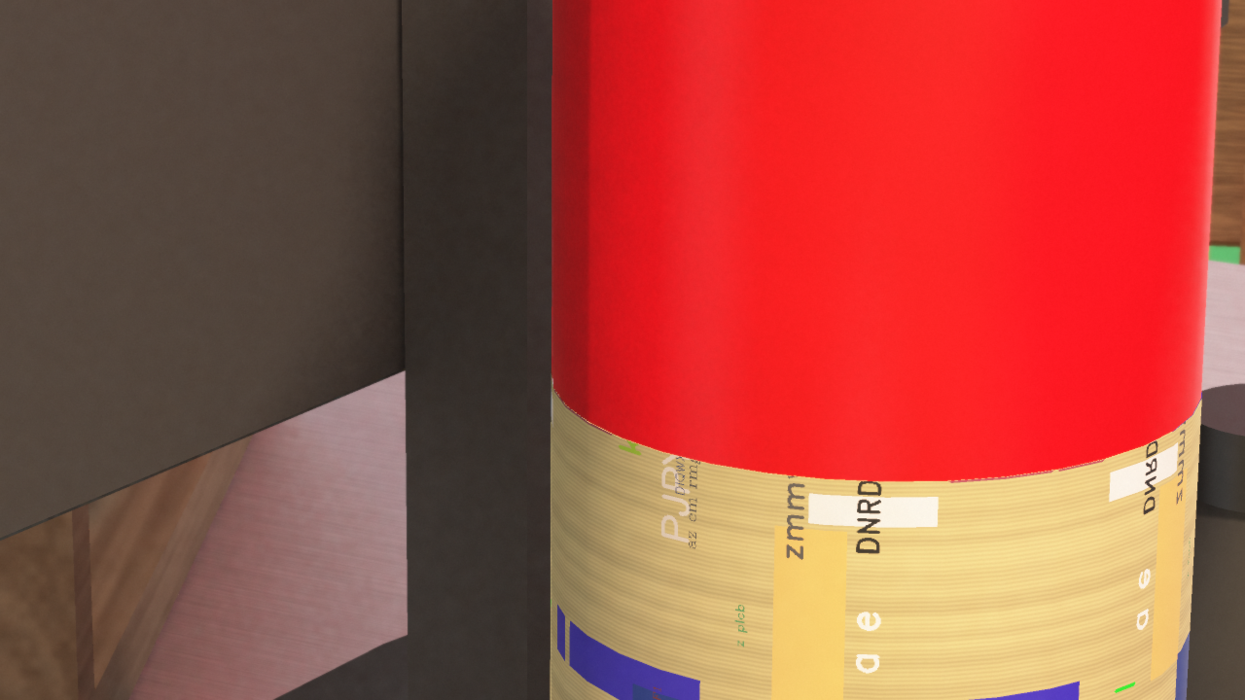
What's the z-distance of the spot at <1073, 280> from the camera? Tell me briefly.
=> Approximately 51.0 centimeters.
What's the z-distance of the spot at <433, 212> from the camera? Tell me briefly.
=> Approximately 67.5 centimeters.
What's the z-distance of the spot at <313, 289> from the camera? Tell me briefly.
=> Approximately 66.3 centimeters.
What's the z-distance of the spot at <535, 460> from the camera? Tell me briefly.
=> Approximately 67.9 centimeters.
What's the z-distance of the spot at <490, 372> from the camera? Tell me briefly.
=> Approximately 67.6 centimeters.
